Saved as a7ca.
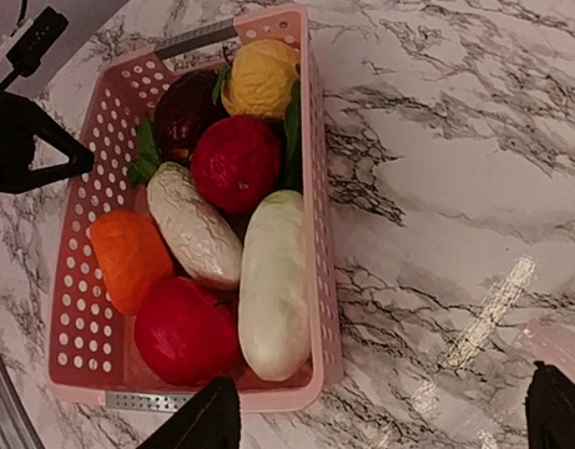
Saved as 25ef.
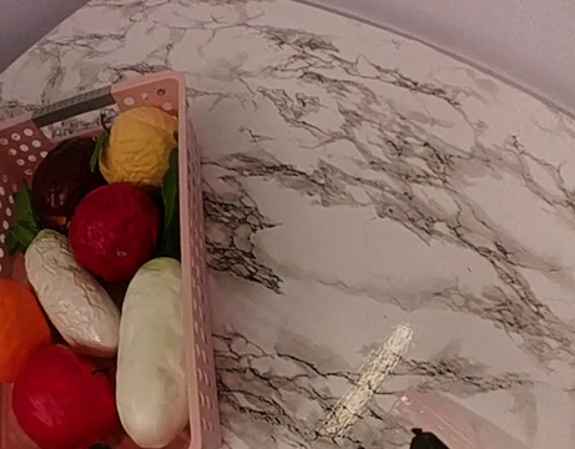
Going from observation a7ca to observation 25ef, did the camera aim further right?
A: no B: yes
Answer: B
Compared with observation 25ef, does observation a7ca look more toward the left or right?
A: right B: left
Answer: B
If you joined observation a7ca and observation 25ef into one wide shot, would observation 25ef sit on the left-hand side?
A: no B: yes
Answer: A
